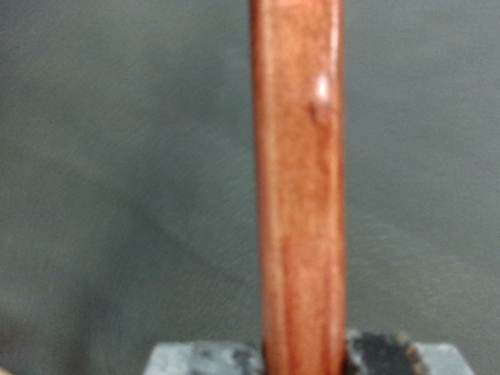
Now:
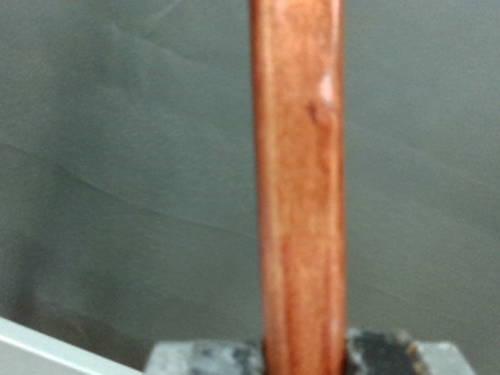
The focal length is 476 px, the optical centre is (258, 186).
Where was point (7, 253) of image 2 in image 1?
[69, 294]
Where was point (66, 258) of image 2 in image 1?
[133, 312]
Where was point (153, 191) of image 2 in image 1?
[248, 251]
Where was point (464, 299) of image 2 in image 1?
out of view
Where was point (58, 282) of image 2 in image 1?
[119, 337]
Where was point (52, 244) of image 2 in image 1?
[120, 293]
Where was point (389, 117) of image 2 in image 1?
out of view
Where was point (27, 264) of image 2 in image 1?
[88, 311]
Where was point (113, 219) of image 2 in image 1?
[194, 276]
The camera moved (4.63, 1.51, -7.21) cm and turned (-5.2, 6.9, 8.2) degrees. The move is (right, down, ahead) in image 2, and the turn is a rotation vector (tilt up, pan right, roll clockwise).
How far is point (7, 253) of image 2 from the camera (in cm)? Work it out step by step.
Same point in image 1: (69, 294)
Lens distortion: small
Without the rotation = (69, 294) rotated by (5.2, -6.9, -8.2) degrees = (19, 285)
Shift in y = 285 − 253 = 32 px
Pixels from centre = 285 − 186 = 99 px
Depth = (focal length × move down − pixels from centre × move ahead) ÷ shift = (476 × 1.51 − 99 × (-7.21)) ÷ 32 = (718.76 − (-713.79)) ÷ 32 = 1432.55 ÷ 32 = 44.8 cm
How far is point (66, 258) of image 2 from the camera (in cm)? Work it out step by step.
Same point in image 1: (133, 312)
Lens distortion: small
Without the rotation = (133, 312) rotated by (5.2, -6.9, -8.2) degrees = (90, 291)
Shift in y = 291 − 258 = 33 px
Pixels from centre = 291 − 186 = 105 px
Depth = (focal length × move down − pixels from centre × move ahead) ÷ shift = (476 × 1.51 − 105 × (-7.21)) ÷ 33 = (718.76 − (-757.05)) ÷ 33 = 1475.81 ÷ 33 = 44.7 cm
